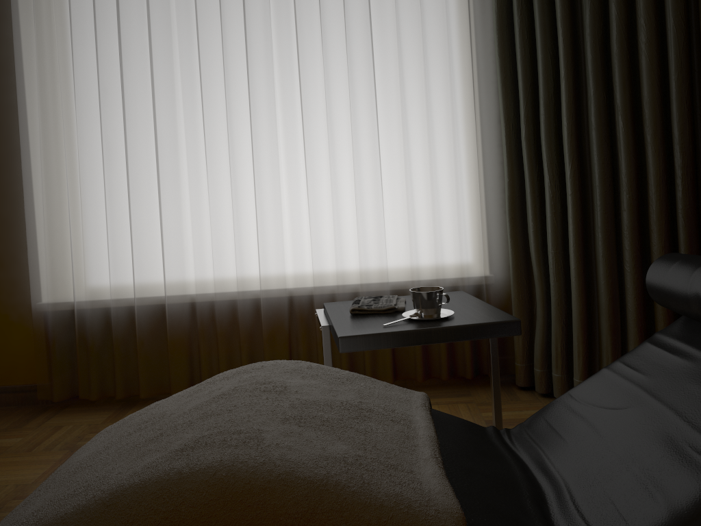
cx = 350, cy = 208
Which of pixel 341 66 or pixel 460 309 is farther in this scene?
pixel 341 66

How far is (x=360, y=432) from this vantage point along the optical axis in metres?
1.07

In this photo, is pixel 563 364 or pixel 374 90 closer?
pixel 563 364

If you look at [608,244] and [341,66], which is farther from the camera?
[341,66]

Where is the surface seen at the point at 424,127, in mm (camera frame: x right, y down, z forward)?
(325, -357, 2672)

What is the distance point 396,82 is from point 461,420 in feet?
5.44

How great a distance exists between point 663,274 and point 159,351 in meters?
2.16

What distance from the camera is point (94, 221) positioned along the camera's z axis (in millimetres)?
2719

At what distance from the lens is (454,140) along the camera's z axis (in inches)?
104

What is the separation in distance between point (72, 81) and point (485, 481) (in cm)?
244

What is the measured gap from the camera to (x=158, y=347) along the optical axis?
108 inches

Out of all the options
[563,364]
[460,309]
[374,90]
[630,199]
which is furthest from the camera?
[374,90]

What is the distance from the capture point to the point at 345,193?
2.69 m

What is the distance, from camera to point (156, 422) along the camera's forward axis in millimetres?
1199

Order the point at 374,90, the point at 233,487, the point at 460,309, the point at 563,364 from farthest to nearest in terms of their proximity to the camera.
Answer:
the point at 374,90, the point at 563,364, the point at 460,309, the point at 233,487

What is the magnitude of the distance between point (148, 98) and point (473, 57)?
1.45 metres

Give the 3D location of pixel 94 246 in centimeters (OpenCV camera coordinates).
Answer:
(-115, 17, 271)

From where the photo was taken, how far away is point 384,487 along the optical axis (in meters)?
0.90

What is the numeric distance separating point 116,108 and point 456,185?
1554 mm

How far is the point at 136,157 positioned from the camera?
8.85 feet

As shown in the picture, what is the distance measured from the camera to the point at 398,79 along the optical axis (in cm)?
266

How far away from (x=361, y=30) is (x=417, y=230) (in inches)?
36.0

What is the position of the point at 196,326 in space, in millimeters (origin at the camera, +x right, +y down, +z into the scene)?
(-701, 535, 2745)
